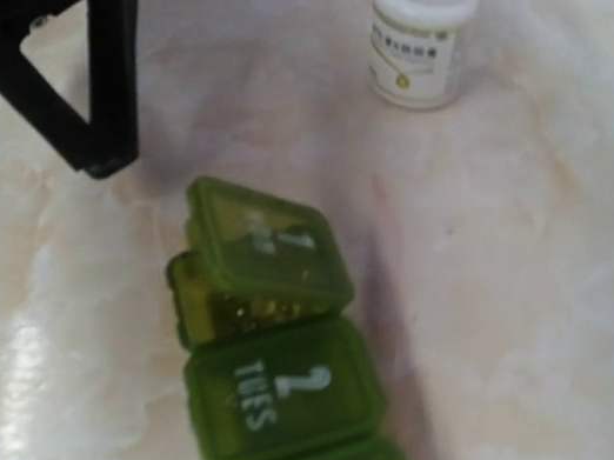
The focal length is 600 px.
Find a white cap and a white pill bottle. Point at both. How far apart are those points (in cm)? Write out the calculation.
White cap: at (442, 20), depth ≈ 17.2 cm
White pill bottle: at (419, 35), depth ≈ 17.7 cm
Difference in the image plane ≈ 0.7 cm
Depth difference = 17.7 - 17.2 = 0.5 cm
Straight-line distance = sqrt(difference in the image plane^2 + depth difference^2) = sqrt(0.7^2 + 0.5^2) = 0.9 cm
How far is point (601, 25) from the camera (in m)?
0.24
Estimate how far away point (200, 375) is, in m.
0.13
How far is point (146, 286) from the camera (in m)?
0.17
